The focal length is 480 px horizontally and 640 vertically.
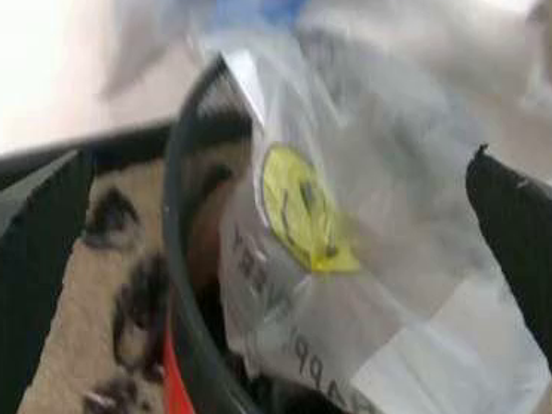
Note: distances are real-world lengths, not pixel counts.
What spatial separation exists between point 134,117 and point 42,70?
112 mm

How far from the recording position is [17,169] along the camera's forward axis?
48.2 centimetres

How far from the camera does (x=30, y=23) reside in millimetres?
374

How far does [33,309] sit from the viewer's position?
93mm

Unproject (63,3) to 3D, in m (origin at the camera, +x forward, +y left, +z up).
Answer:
(0.376, 0.176, 0.126)

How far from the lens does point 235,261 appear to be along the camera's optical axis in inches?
13.26

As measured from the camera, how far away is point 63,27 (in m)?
0.390

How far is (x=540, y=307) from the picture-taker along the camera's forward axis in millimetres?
105

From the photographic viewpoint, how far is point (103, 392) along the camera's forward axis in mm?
461

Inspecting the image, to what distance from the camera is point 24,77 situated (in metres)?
0.407

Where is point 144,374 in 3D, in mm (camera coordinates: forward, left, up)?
(481, 132, -125)

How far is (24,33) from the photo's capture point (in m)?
0.378

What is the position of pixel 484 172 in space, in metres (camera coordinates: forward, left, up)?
(0.123, -0.051, 0.007)
